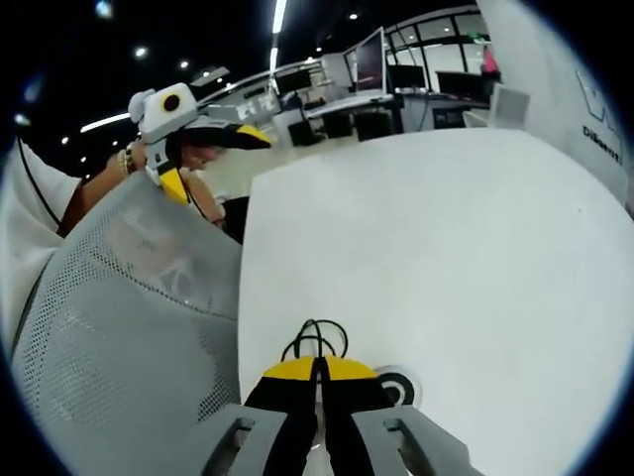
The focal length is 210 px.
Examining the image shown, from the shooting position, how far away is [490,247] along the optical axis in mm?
171

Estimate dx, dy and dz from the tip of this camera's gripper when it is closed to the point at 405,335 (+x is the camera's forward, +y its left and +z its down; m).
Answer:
(0.016, -0.061, 0.002)

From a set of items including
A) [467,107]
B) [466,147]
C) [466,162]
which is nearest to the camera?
[466,162]

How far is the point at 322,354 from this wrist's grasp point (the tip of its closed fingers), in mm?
28

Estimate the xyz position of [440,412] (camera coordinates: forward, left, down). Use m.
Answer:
(0.091, -0.080, 0.107)

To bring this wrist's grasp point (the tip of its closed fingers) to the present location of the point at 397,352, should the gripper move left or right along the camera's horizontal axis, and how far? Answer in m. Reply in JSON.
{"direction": "right", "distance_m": 0.053}

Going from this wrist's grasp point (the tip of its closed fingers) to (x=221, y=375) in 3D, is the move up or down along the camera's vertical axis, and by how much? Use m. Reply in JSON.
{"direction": "down", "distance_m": 0.064}

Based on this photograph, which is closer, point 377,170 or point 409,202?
point 409,202

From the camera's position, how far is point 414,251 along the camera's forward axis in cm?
19.8

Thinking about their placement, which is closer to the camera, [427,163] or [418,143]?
[427,163]

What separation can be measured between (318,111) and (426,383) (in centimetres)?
63.5

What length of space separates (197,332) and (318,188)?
0.928 ft

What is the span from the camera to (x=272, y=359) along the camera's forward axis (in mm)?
154

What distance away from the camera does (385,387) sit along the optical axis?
0.333 ft

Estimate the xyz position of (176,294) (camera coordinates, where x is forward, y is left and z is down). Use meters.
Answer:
(0.183, 0.153, 0.045)

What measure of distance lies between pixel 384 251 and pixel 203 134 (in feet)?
0.856

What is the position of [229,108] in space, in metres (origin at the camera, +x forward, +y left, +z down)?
(3.963, 2.252, -3.563)

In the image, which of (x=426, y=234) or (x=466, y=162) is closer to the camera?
(x=426, y=234)

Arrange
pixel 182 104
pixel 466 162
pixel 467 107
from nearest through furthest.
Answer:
pixel 182 104, pixel 466 162, pixel 467 107

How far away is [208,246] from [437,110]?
2009 mm

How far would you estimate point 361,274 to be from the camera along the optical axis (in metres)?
0.196

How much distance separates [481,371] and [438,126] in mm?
2017

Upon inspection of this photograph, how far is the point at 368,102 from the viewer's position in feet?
1.553

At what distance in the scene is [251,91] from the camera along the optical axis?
12.388 feet

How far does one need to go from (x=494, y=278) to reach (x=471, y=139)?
1.658 feet

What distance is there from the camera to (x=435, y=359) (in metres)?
0.120

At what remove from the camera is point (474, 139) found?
0.410 meters
